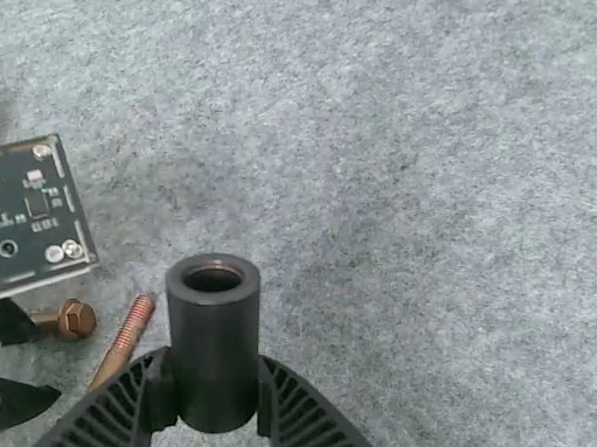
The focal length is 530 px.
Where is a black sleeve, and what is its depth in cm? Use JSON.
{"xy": [213, 333], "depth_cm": 11.0}
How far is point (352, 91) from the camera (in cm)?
27.4
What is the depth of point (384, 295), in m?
0.230
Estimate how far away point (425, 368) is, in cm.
21.5
